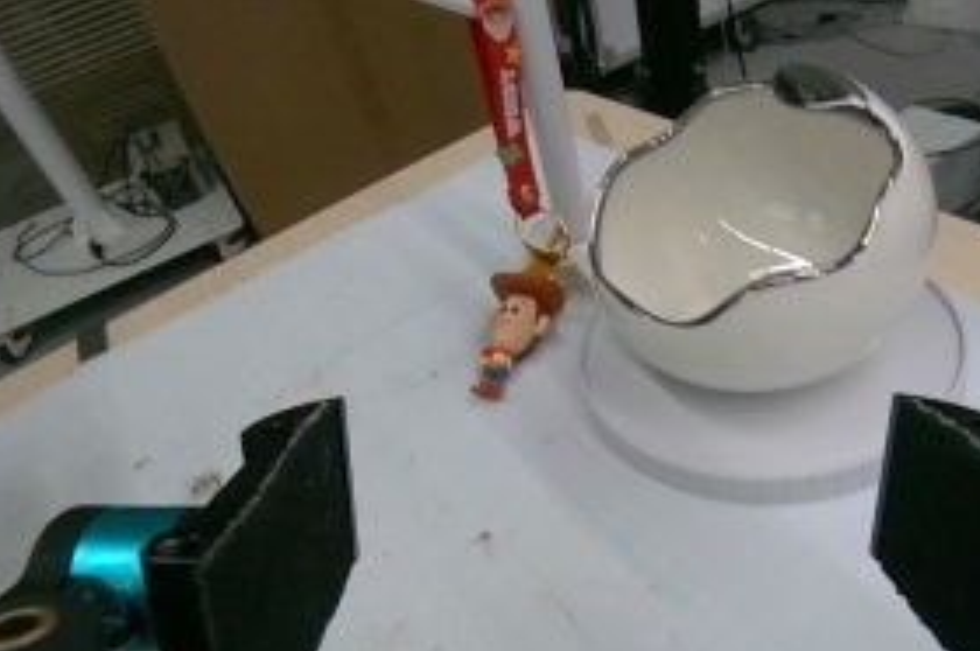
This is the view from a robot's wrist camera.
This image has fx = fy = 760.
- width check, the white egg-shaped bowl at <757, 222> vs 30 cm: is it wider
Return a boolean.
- False
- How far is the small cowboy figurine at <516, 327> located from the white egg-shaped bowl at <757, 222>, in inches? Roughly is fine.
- It's about 5 in.
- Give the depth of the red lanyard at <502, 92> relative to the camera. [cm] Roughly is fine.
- It's 37 cm away.
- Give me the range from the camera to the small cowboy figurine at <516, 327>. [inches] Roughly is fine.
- Maybe 15 in.
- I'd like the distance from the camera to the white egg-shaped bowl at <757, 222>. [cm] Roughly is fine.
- The camera is 35 cm from the white egg-shaped bowl at <757, 222>.
